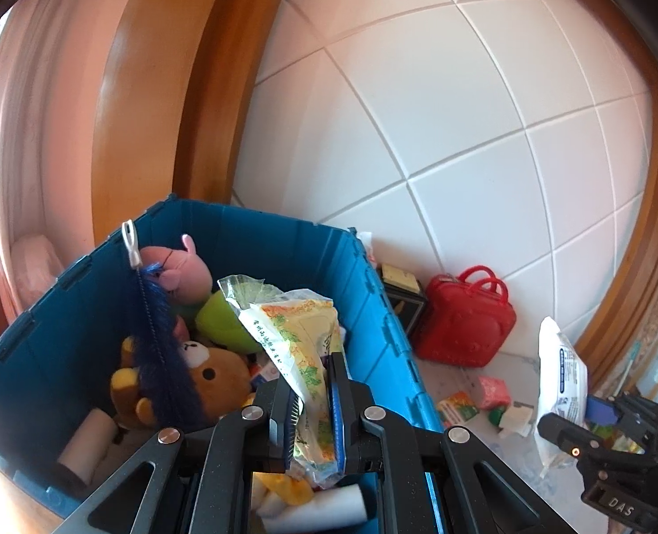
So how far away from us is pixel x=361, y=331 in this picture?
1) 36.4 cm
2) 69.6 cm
1
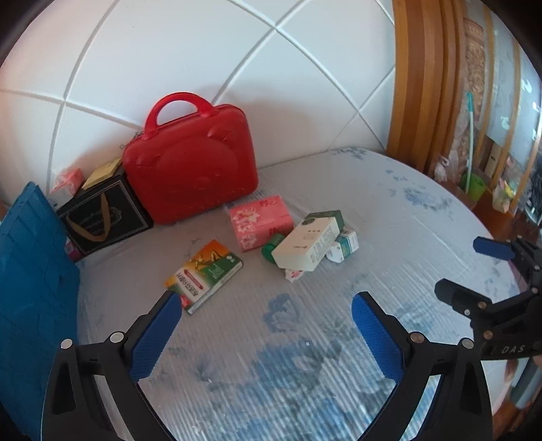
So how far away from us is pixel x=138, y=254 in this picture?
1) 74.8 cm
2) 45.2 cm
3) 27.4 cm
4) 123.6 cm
2
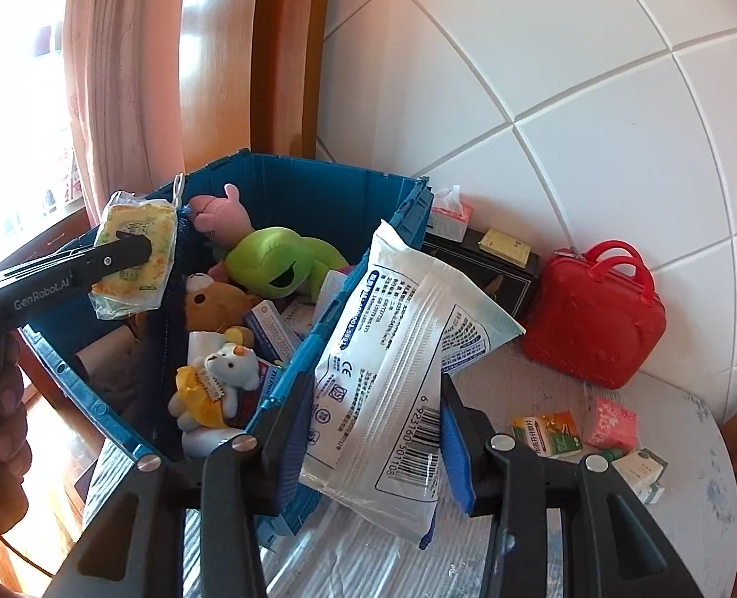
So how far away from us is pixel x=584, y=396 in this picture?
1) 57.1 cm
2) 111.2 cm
1
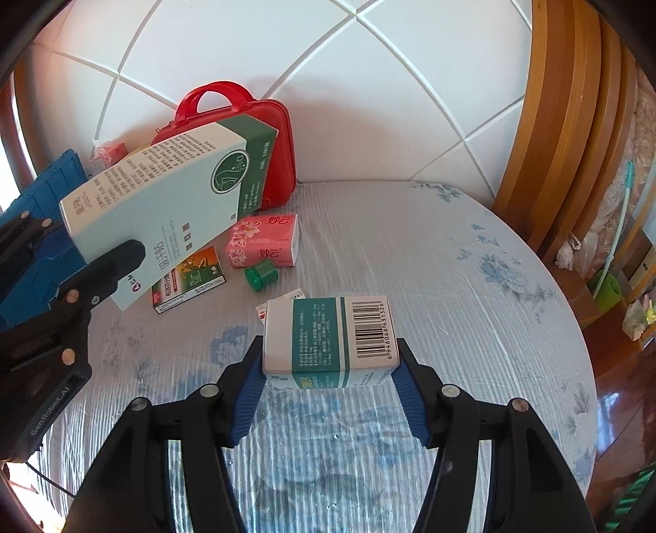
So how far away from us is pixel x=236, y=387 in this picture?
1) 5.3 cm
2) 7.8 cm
2
